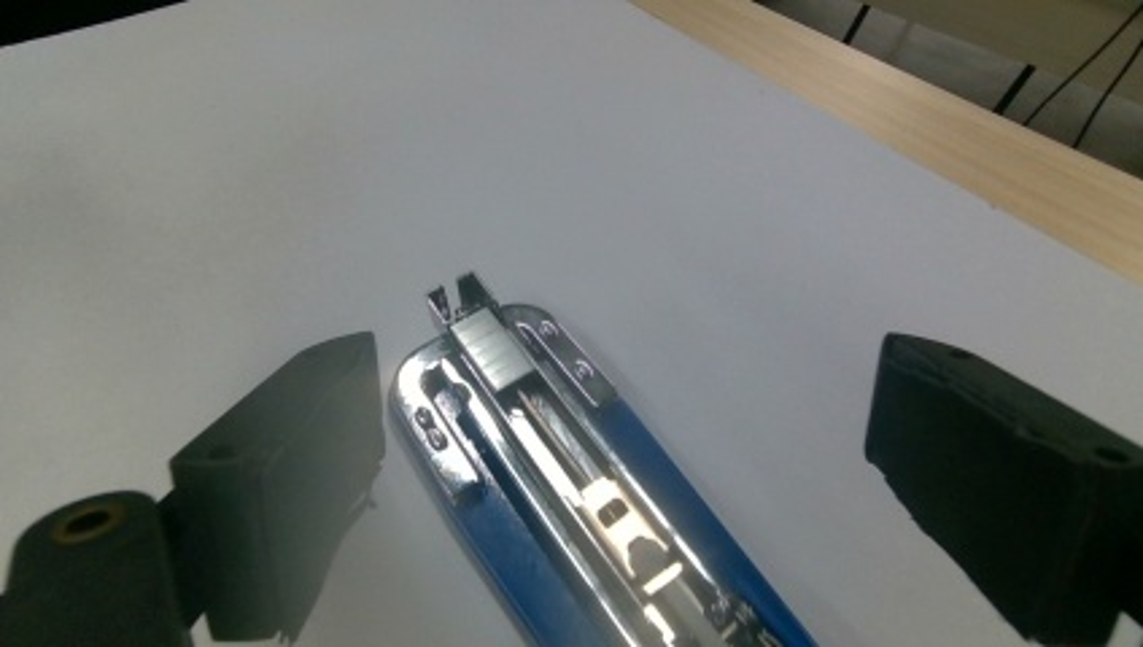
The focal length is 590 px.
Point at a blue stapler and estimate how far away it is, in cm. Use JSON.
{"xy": [605, 551], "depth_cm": 12.2}
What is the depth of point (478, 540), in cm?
14.2
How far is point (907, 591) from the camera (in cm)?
14.3
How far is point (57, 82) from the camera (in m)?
0.297
